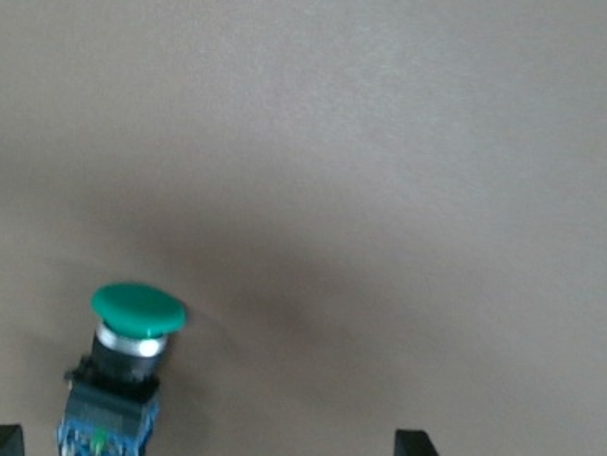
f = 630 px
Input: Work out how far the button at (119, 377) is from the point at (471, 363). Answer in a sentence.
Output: The real-world distance between the button at (119, 377) and the point at (471, 363) is approximately 0.147 m.
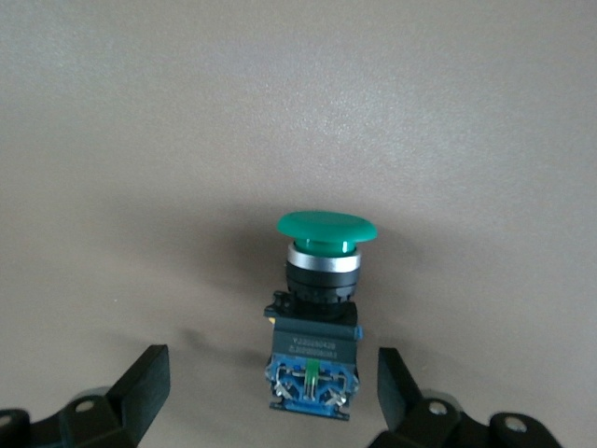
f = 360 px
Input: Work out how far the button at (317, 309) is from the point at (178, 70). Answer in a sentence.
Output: The real-world distance between the button at (317, 309) and the point at (178, 70) is approximately 0.119 m.
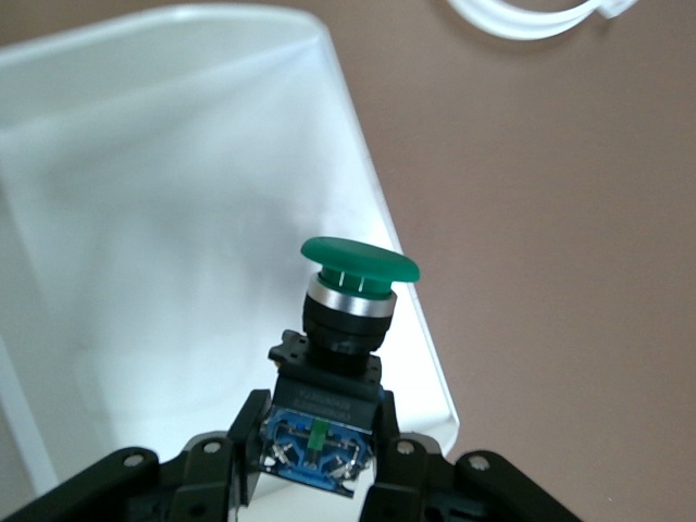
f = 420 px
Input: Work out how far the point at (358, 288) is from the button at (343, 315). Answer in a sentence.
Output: The real-world distance between the point at (358, 288) and the button at (343, 315) is approximately 0.009 m.
